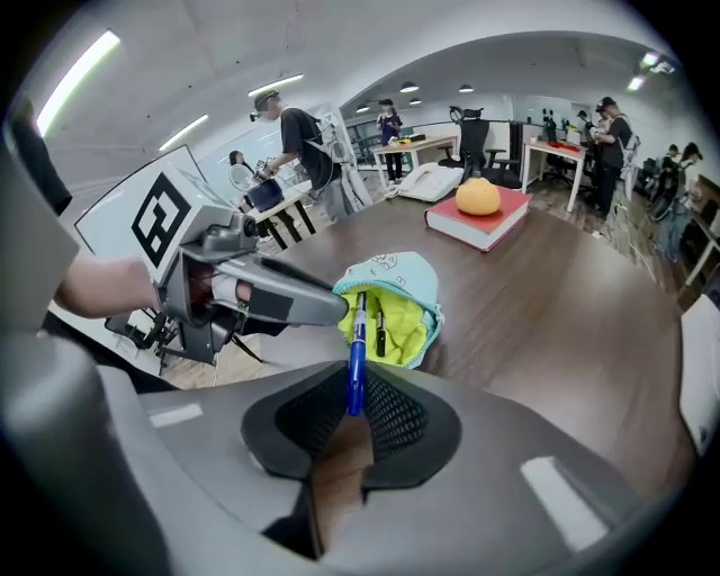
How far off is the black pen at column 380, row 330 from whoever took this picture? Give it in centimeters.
Approximately 16.2cm.
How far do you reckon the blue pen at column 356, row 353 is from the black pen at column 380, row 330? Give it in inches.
Approximately 2.0in.
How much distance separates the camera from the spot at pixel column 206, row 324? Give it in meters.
Approximately 0.115m.
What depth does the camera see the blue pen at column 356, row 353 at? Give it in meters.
Approximately 0.117m.
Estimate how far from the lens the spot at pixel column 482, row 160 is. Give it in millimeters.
Approximately 1567mm.
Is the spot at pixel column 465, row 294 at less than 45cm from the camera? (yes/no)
Yes.
